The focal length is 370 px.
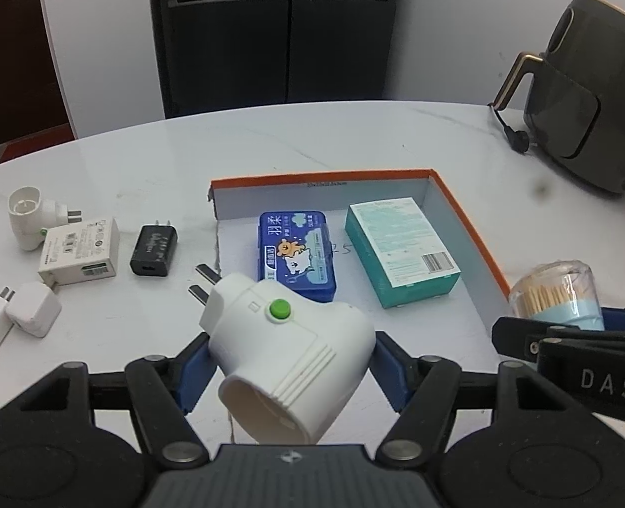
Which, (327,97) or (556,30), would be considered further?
(327,97)

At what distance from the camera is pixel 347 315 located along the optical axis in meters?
0.131

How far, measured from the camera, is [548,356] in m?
0.105

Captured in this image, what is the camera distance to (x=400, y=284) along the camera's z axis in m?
0.289

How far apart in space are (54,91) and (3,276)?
1.968m

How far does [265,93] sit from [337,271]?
44.46 inches

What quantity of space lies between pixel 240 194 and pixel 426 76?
44.71 inches

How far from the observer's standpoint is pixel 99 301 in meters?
0.290

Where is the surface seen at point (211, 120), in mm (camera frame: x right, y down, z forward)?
(-146, -195, 506)

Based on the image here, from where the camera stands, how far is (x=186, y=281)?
31.4cm

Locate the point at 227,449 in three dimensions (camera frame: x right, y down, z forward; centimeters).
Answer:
(-1.5, 3.5, 5.9)

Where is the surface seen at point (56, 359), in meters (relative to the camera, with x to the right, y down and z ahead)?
(-0.210, 0.088, 0.247)

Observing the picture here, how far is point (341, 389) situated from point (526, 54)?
61.5 centimetres

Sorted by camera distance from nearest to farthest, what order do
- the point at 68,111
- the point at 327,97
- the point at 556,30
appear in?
1. the point at 556,30
2. the point at 68,111
3. the point at 327,97

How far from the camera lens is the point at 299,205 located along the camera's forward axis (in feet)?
1.207

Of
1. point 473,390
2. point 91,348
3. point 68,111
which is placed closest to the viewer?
point 473,390

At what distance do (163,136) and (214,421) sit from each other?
0.391 m

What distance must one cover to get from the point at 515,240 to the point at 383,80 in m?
1.196

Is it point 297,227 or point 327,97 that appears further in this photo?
point 327,97

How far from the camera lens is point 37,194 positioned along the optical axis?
1.017 ft

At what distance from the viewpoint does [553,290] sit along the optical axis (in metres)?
0.149

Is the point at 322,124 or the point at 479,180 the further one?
the point at 322,124

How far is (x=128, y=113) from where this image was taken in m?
1.117
